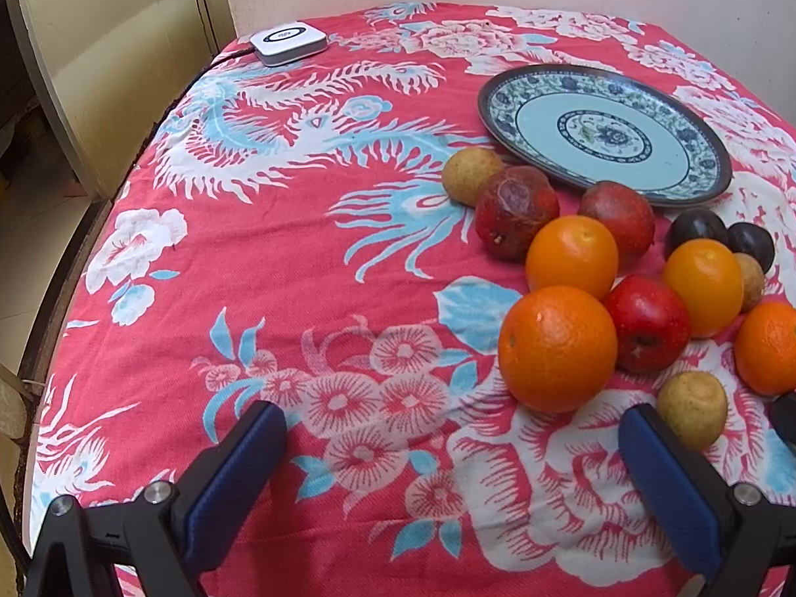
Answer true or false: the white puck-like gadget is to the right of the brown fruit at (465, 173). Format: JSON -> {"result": "false"}
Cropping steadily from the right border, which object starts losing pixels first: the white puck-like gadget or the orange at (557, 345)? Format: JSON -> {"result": "the orange"}
